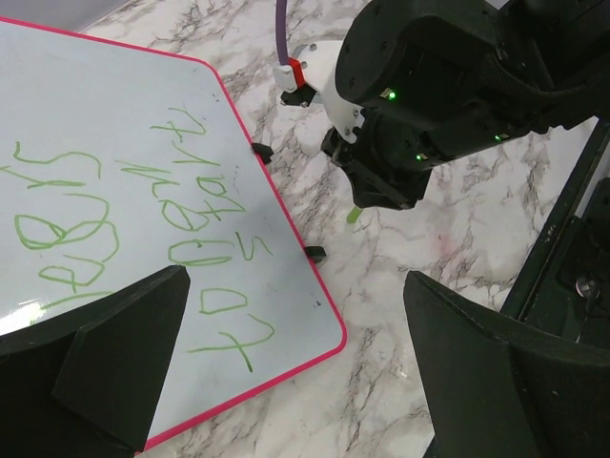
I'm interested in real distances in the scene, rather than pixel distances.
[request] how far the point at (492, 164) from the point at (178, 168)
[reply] 16.9 inches
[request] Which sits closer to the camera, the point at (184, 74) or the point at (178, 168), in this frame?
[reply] the point at (178, 168)
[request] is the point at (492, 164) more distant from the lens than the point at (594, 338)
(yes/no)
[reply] yes
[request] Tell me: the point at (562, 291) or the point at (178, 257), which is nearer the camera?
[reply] the point at (178, 257)
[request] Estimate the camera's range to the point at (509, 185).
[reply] 20.7 inches
